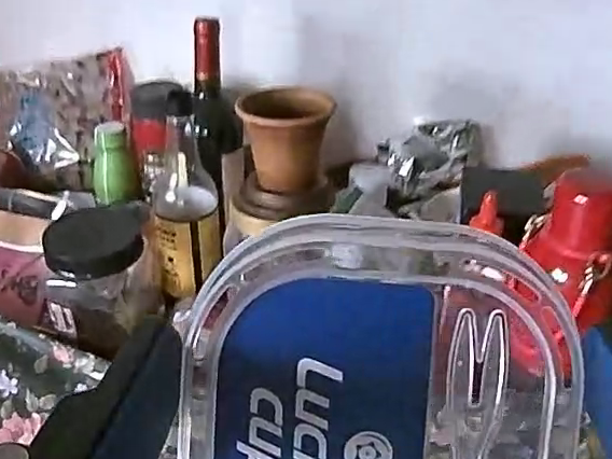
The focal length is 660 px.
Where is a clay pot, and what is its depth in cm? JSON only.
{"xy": [288, 117], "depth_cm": 57.9}
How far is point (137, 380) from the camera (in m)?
0.089
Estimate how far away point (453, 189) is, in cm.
82.9
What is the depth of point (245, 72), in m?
0.828
